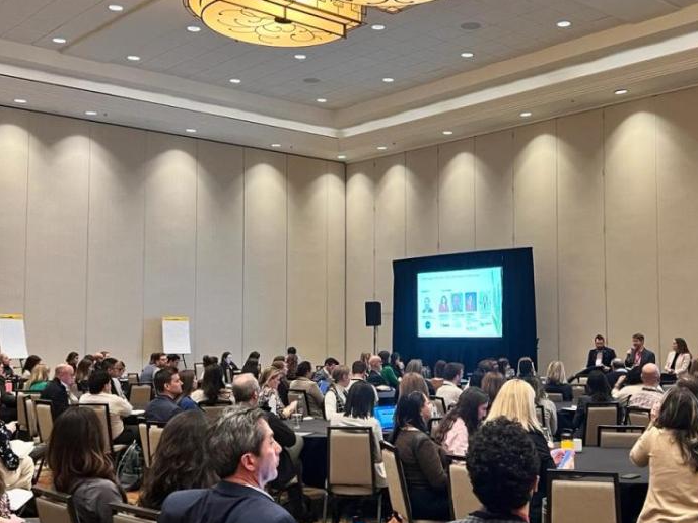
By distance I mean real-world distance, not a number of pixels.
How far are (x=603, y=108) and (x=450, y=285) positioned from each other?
4.43 meters

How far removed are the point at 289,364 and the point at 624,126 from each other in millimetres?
6749

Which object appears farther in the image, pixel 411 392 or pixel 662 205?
pixel 662 205

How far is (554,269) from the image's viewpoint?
1520 centimetres

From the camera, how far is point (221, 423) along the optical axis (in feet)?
9.72

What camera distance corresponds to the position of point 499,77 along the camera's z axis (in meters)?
14.9

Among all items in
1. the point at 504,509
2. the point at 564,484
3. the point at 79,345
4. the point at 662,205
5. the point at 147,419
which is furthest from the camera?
the point at 79,345

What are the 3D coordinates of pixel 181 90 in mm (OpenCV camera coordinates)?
(-3001, -3073, 16098)

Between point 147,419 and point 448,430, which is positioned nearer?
point 448,430

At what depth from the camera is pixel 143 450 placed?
6897mm

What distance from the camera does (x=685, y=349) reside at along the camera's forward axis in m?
12.4

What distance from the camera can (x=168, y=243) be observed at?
17228 millimetres

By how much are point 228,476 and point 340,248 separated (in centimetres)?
1678

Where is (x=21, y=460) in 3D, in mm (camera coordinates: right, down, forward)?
(-2051, 1255, 5717)

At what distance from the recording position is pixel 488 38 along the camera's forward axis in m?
13.4

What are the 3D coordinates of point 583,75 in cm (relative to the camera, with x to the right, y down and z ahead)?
(369, -293, 1363)

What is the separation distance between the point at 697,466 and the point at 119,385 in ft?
31.5

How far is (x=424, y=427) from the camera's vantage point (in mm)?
5499

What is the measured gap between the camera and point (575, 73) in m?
13.9

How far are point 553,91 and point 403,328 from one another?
5.87m

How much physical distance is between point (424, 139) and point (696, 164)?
18.9ft

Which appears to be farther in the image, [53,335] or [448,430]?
[53,335]

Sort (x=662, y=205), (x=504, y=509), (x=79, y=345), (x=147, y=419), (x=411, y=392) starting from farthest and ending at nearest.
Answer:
(x=79, y=345)
(x=662, y=205)
(x=147, y=419)
(x=411, y=392)
(x=504, y=509)
